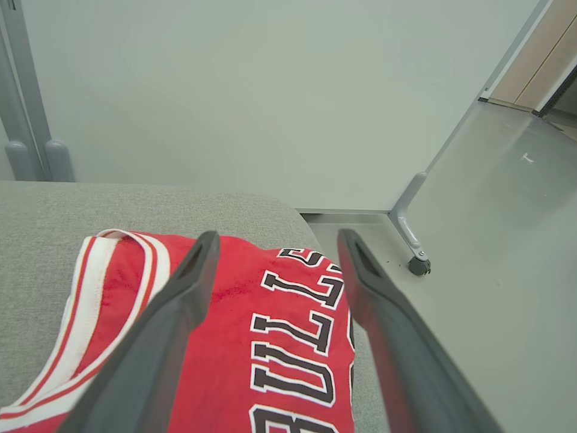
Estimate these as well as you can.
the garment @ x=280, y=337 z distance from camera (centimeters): 19.6
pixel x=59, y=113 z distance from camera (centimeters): 51.6
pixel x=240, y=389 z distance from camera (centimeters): 16.4
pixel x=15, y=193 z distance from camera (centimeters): 29.3
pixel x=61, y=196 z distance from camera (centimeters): 30.6
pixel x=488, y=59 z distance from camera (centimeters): 69.7
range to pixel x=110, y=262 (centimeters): 20.2
